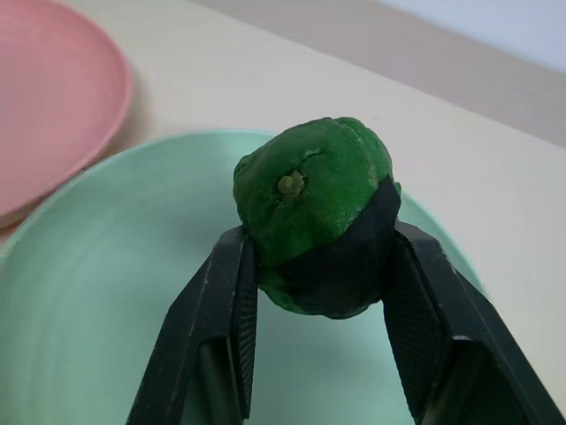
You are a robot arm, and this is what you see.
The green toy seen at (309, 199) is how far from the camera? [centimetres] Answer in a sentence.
Measured from the camera, the green toy seen at (309, 199) is 7.3 cm away.
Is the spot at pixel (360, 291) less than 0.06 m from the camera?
No
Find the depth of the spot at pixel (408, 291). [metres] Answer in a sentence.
The spot at pixel (408, 291) lies at roughly 0.070 m from the camera.
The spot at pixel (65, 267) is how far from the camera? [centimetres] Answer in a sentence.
In this image, the depth of the spot at pixel (65, 267) is roughly 13.6 cm.
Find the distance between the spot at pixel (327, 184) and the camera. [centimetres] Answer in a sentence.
The estimated depth of the spot at pixel (327, 184) from the camera is 7.2 cm.
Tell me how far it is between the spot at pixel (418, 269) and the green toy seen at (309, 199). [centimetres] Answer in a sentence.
distance from the spot at pixel (418, 269) to the green toy seen at (309, 199) is roughly 2.5 cm
